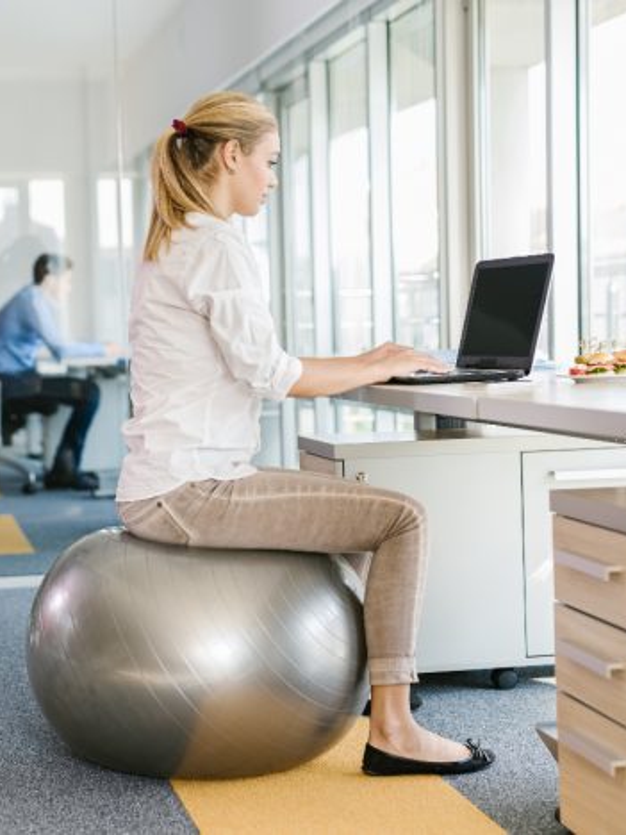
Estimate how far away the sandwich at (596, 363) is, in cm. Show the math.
Edges: (568, 369), (617, 363)
Real span ≈ 10.2 cm
Span in pixels = sqrt((617 - 568)^2 + (369 - 363)^2) = 49 px
Focal length ≈ 1460 px
Distance from the camera = focal length * real span / span in pixels = 1460 * 10.2 / 49 = 303.9 cm
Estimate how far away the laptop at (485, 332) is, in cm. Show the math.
Edges: (391, 383), (552, 254)
Real span ≈ 46.7 cm
Span in pixels = sqrt((552 - 391)^2 + (383 - 254)^2) = 206 px
Distance from the camera = focal length * real span / span in pixels = 1460 * 46.7 / 206 = 331.0 cm
